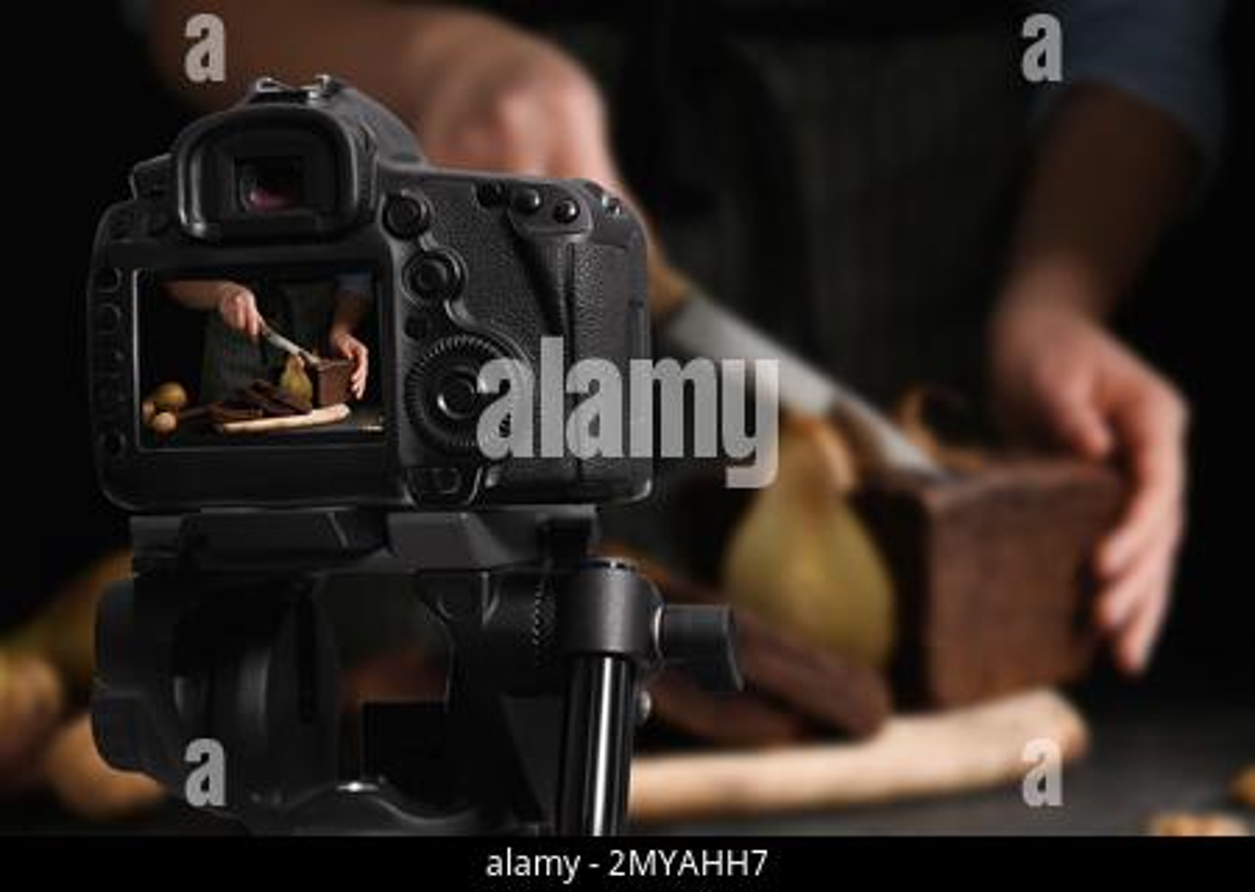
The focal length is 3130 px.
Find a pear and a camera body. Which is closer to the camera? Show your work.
Pear: pixel (812, 553), depth ≈ 139.1 cm
Camera body: pixel (416, 313), depth ≈ 87.5 cm
Compare the depths: 87.5 < 139.1
Answer: camera body
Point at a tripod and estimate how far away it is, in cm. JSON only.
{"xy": [416, 759], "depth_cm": 92.5}
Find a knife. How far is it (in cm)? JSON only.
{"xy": [796, 372], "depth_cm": 144.7}
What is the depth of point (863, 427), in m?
1.430
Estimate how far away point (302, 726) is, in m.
0.928
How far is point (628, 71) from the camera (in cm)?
154.5
